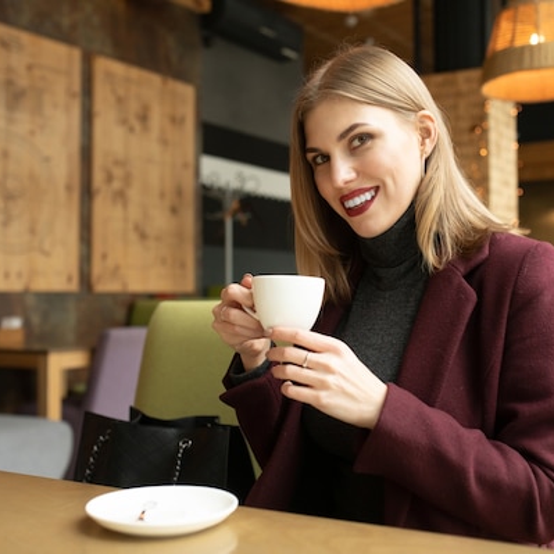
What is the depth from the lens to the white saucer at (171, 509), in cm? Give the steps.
Edge pixels: (84, 509), (236, 509)
Physical span parallel to the image plane ≈ 16.2 cm
Apparent span = 236 - 84 = 152 px
Focal length ≈ 830 px
Distance = focal length · physical span / apparent span = 830 · 16.2 / 152 = 88.5 cm
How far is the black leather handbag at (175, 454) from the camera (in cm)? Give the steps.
Edge pixels: (77, 443), (252, 464)
Physical span parallel to the image plane ≈ 28.4 cm
Apparent span = √((252 - 77)² + (464 - 443)²) = 176 px
Distance = focal length · physical span / apparent span = 830 · 28.4 / 176 = 133.9 cm
